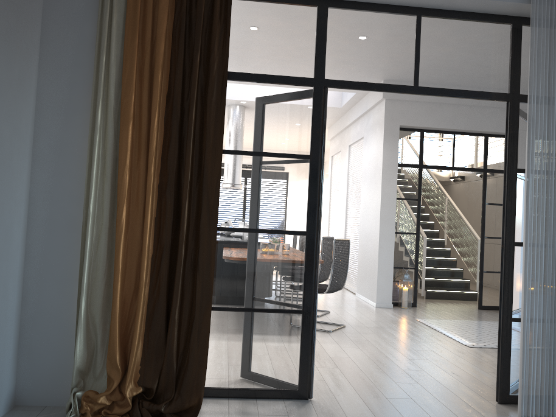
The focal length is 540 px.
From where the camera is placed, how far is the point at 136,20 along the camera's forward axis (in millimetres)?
3249

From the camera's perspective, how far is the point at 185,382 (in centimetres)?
309

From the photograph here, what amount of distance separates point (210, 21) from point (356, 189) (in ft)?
21.7

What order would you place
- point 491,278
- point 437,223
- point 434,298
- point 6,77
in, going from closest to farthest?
point 6,77 → point 491,278 → point 434,298 → point 437,223

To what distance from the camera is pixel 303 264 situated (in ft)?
11.9

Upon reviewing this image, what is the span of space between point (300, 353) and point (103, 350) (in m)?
1.25

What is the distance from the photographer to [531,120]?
3.51 meters

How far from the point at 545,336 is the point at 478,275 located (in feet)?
20.1

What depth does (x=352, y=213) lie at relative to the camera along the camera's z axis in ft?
32.2

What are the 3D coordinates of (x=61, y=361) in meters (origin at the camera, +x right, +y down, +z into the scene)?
(-1.30, 0.92, 3.24)

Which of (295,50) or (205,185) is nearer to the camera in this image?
(205,185)

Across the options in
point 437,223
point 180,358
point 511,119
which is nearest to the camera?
point 180,358

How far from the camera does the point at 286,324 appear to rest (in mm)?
3595

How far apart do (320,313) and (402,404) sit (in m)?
3.50

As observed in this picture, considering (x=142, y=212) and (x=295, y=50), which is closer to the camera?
(x=142, y=212)

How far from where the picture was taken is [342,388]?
388 cm

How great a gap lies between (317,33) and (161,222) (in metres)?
1.65

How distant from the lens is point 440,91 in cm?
372

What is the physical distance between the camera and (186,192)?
10.4 ft

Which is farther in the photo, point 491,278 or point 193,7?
point 491,278

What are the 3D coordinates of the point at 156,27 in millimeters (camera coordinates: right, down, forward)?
(-748, -1111, 3291)

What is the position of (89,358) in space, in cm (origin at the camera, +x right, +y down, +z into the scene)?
(-111, 88, 319)

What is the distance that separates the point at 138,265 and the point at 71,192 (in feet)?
2.00
